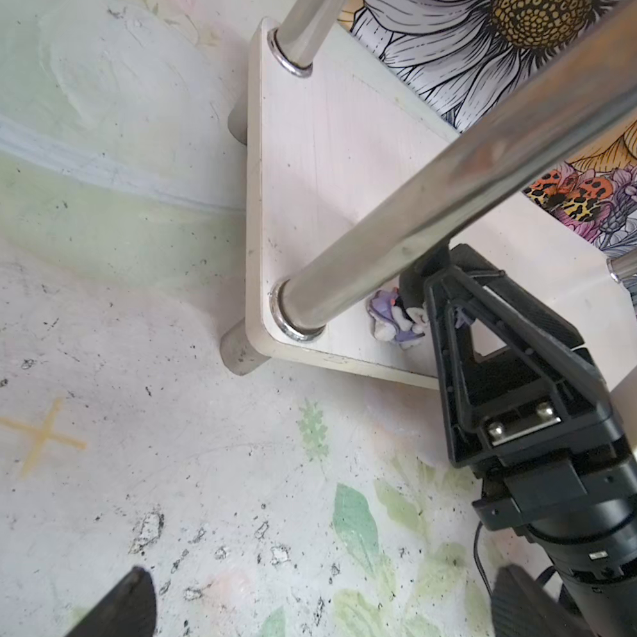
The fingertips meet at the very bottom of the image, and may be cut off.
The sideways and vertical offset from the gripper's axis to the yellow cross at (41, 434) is 0.119 metres left and 0.024 metres down.
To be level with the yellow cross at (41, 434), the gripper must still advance 0.088 metres.
